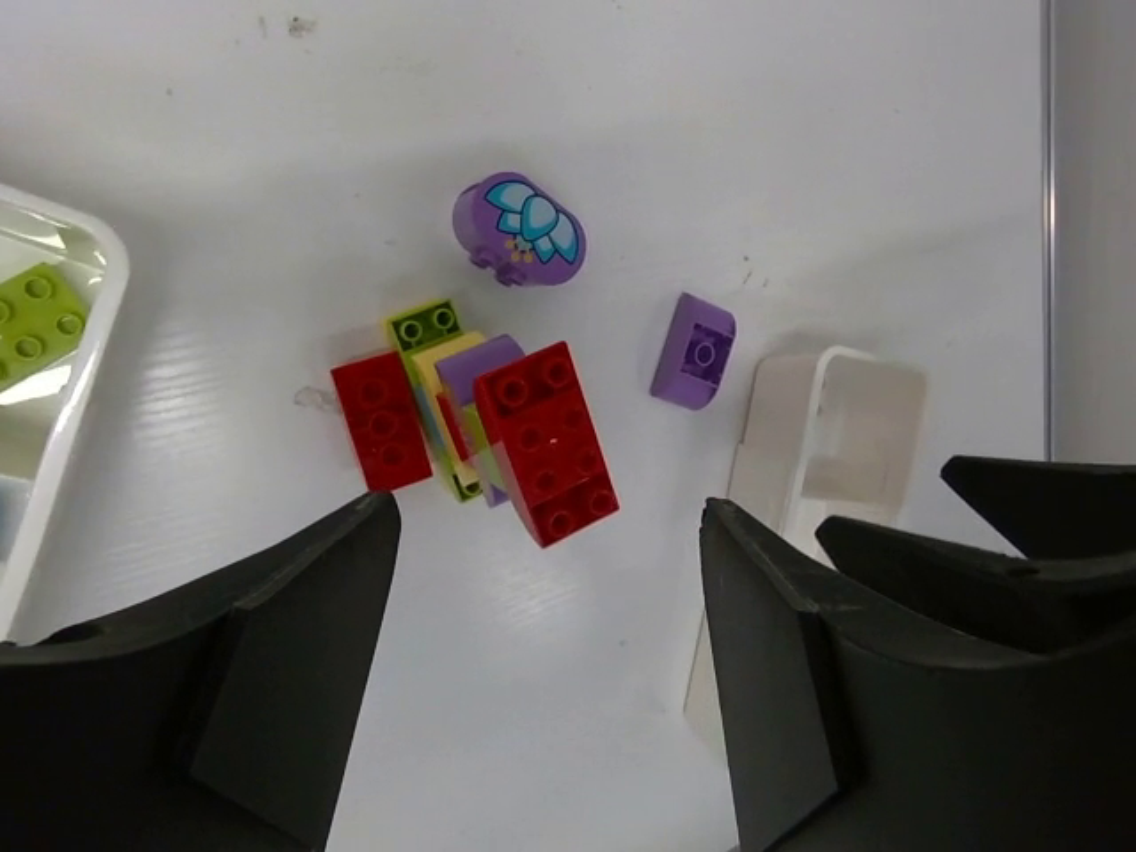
The red lego located at (373, 386) is not as close as the lime green lego located at (41, 309) to which side edge of the photo, right or left?
Answer: left
Which direction, left or right in the image, do you nudge the red lego located at (373, 386) to move it nearer the lime green lego located at (41, 309)?
Answer: left
